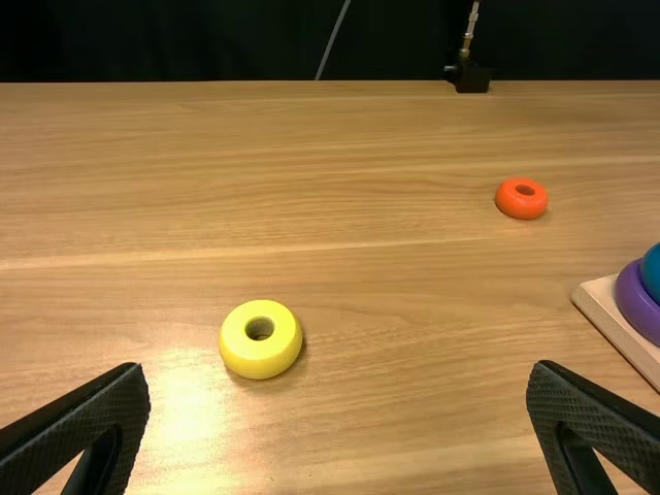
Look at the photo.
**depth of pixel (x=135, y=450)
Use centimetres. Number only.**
7.6

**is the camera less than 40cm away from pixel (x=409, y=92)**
no

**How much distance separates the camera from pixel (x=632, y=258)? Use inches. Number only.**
12.6

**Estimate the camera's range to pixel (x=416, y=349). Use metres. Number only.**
0.248

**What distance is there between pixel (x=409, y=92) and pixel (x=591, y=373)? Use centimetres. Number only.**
43.1

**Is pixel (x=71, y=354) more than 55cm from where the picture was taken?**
no

